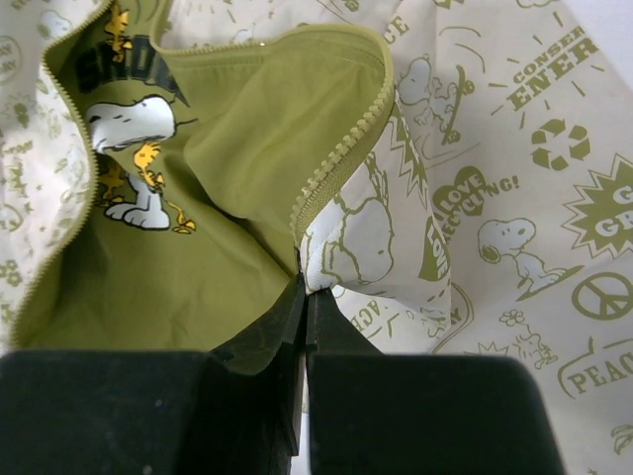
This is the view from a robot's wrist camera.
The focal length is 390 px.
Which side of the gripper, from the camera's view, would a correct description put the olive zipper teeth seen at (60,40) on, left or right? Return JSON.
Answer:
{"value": "left"}
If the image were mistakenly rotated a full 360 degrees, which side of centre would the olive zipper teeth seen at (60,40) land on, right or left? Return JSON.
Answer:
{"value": "left"}
